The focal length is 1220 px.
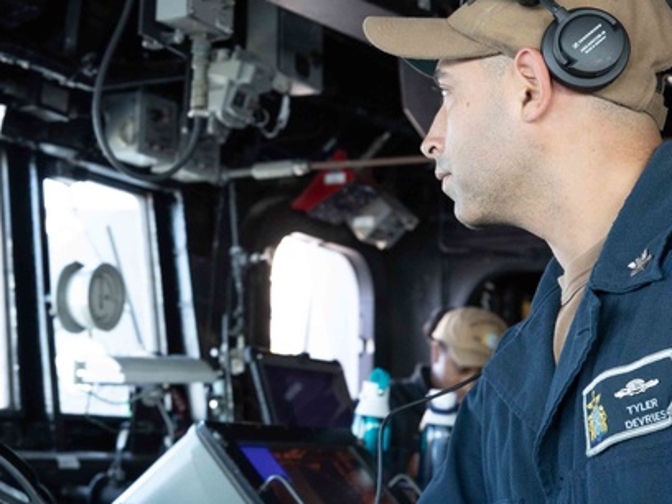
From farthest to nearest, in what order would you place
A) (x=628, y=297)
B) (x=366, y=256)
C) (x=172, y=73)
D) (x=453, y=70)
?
(x=366, y=256) → (x=172, y=73) → (x=453, y=70) → (x=628, y=297)

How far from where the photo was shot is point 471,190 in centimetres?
146

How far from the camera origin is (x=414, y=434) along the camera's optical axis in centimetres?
479

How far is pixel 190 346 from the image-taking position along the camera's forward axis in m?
4.97

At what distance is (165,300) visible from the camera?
4.94 metres

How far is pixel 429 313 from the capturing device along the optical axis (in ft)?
20.3

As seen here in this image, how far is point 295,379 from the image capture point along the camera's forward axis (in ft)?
13.5

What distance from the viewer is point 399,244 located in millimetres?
6299

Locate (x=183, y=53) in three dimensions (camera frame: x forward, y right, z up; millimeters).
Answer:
(3428, -435, 568)

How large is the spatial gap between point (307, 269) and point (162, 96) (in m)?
2.19

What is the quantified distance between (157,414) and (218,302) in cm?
72

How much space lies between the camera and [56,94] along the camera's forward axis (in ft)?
13.4

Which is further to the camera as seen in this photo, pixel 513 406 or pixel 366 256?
pixel 366 256

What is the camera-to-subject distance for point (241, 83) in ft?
11.5

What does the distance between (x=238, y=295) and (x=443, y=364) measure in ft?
2.90

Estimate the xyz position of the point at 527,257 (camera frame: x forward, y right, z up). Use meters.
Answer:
(6.00, 0.91, -0.02)

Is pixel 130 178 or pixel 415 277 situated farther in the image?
pixel 415 277

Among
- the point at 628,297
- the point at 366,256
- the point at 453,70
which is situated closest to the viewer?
the point at 628,297

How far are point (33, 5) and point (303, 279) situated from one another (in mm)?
2954

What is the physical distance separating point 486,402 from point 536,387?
0.15 meters

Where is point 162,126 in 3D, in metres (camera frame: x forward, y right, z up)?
(4.23, -0.61, 0.44)

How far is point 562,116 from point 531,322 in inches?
9.7

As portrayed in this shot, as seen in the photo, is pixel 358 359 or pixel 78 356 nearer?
pixel 78 356
